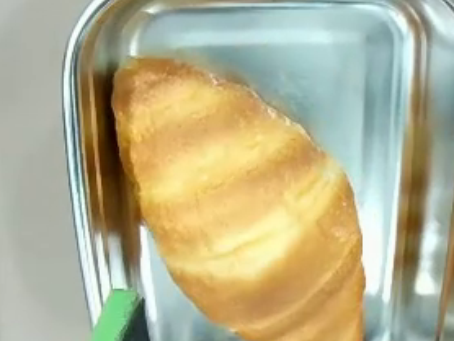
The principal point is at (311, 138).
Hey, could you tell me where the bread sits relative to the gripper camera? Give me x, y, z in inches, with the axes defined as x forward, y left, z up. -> (6.9, 0.8, -0.9)
